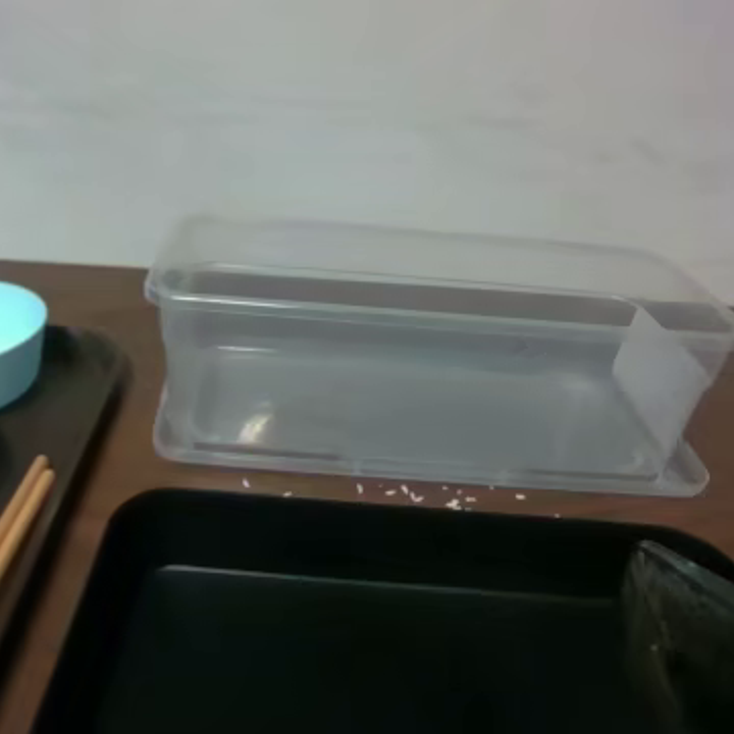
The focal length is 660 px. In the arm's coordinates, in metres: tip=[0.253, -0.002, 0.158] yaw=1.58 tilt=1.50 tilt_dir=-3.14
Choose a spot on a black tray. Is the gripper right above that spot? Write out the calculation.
Black tray: pixel (288, 614)
Going straight down, the gripper lands: below the image
Error right in the image ≈ 0.009 m
Error up in the image ≈ 0.137 m
Image right, in the arm's axes = (cos(yaw), sin(yaw)) = (cos(1.58), sin(1.58)) = (-0.009, 1.000)
Image up, in the arm's axes = (-sin(yaw), cos(yaw)) = (-1.000, -0.009)
Move = error right × image right + error up × image up = 0.009 × (-0.009, 1.000) + 0.137 × (-1.000, -0.009) = (-0.137, 0.008) m
New position = tip + move = (0.253, -0.002) + (-0.137, 0.008) = (0.116, 0.006) m
Distance to move = √((-0.137)² + 0.008²) = 0.137 m
Lined up (within 0.02 m)? 0.137 ≥ 0.02, so no
